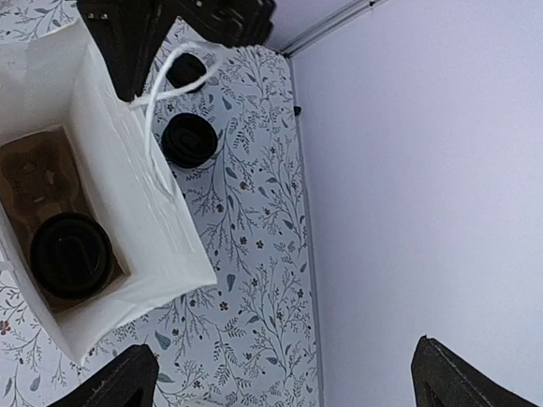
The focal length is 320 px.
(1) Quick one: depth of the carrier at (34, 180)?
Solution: About 0.313 m.
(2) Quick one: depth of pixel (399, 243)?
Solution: About 0.574 m.
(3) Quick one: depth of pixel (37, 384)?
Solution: About 0.291 m.
